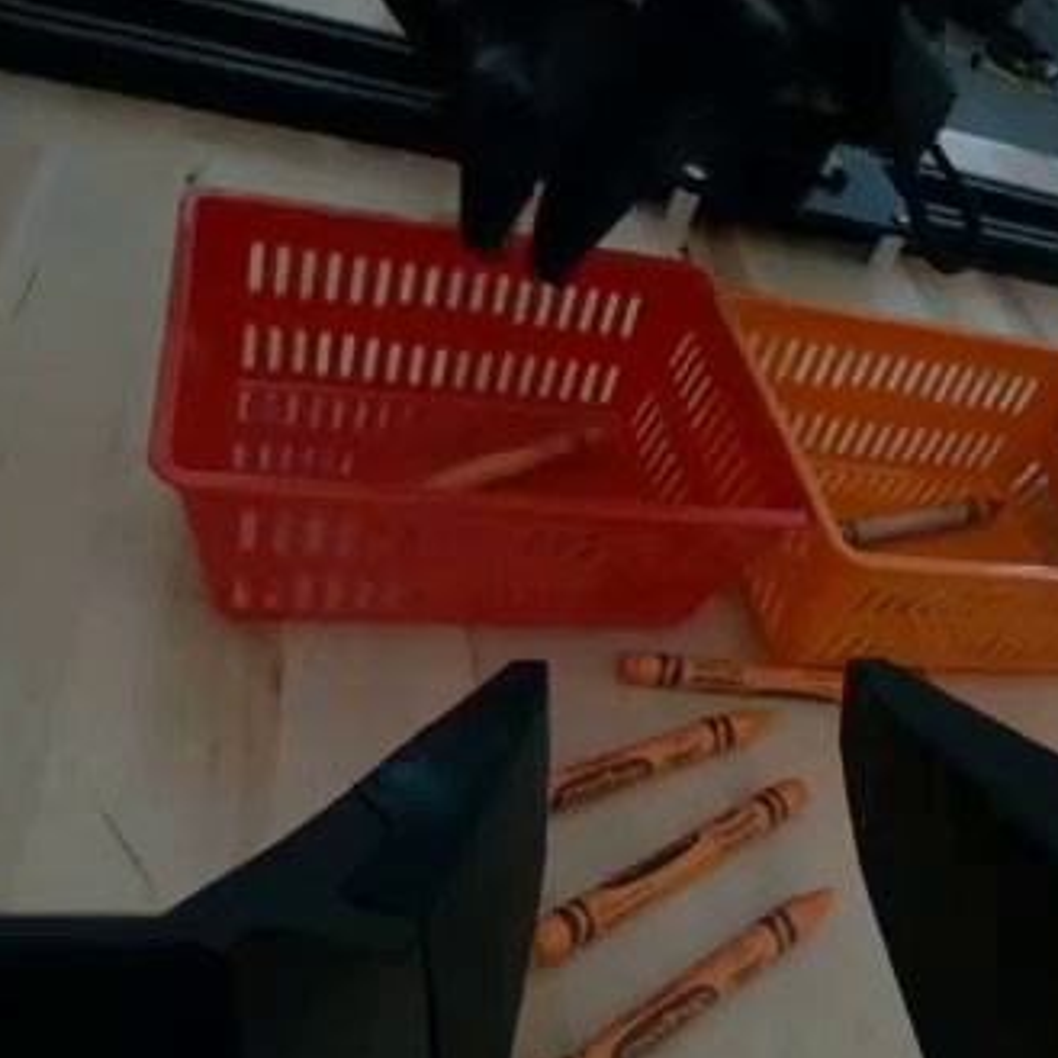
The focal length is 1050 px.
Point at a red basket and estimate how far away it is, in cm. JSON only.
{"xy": [374, 358], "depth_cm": 31.6}
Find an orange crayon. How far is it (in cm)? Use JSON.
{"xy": [696, 853], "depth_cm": 24.1}
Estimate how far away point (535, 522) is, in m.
0.236
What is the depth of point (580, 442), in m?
0.336
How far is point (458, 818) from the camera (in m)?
0.070
